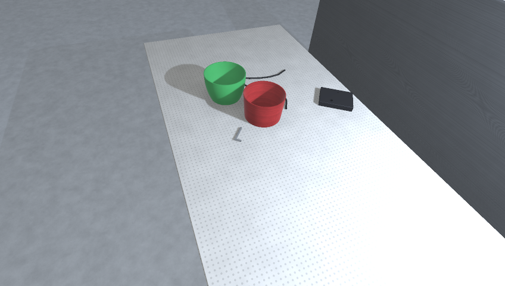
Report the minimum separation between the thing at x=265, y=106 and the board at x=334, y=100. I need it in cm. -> 12.4
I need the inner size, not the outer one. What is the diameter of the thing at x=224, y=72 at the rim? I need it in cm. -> 11.5
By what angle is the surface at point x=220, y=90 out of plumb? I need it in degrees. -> 3
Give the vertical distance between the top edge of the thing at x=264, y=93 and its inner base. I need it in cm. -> 7.2
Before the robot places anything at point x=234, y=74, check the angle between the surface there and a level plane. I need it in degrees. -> 82
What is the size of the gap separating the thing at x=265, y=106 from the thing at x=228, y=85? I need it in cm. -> 2.1
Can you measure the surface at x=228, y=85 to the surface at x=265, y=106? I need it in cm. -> 13.0
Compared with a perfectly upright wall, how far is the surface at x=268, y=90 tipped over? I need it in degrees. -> 4
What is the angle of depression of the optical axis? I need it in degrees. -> 48
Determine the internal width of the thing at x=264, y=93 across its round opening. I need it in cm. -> 11.0
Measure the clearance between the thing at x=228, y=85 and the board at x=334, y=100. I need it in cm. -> 22.7
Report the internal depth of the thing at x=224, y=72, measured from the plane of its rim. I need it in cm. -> 7.4
